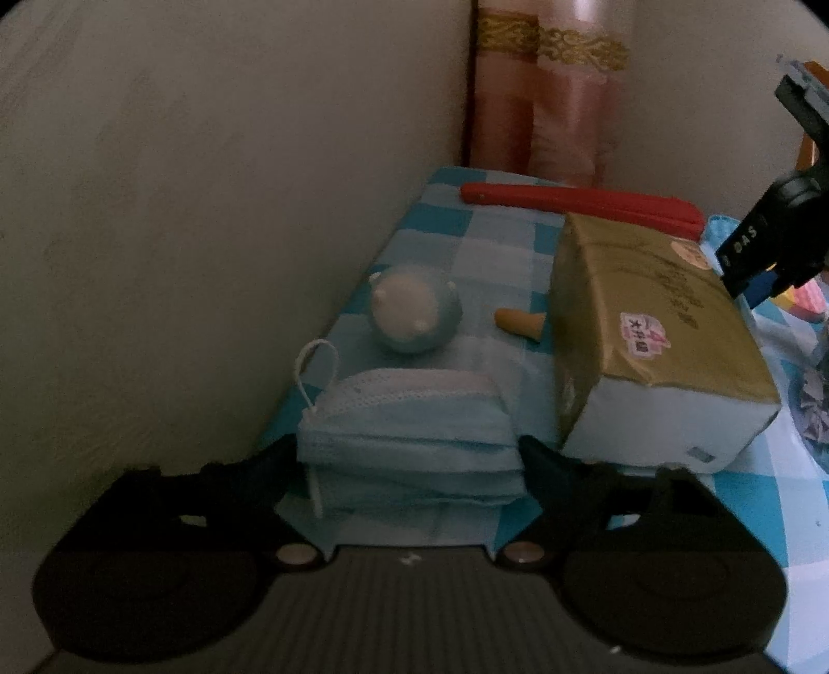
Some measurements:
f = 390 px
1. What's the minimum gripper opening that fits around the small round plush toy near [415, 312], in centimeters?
About 4.5 centimeters.
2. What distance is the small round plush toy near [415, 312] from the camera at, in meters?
About 0.172 meters.
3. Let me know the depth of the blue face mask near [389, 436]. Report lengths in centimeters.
About 12.7 centimeters.
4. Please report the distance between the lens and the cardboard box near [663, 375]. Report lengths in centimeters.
About 11.3 centimeters.
